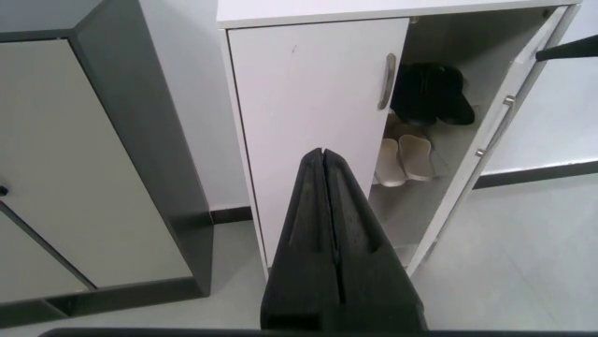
1. How far would I have to move to get from the closed door @ 318,84 to point 235,241 in a straight line?
Close to 78.3 centimetres.
2. How much further from the camera does point 50,167 appear to be than point 56,53?
12.6 centimetres, approximately.
3. Which is nearest the camera out of the closed door @ 318,84 and point 473,232?
It looks like the closed door @ 318,84 is nearer.
4. Could you estimate how far point 227,269 is from the camera?
Estimated at 103.6 centimetres.
5. Would point 235,241 be more than 50 centimetres from the camera in this shot?
yes
